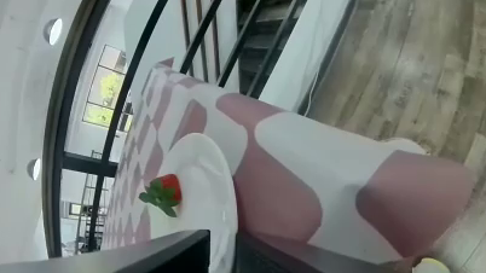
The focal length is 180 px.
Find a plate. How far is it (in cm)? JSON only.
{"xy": [198, 180], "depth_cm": 15.2}
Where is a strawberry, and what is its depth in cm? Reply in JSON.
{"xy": [165, 195], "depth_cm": 16.0}
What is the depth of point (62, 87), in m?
0.484
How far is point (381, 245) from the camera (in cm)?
6.6
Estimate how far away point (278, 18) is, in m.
1.484
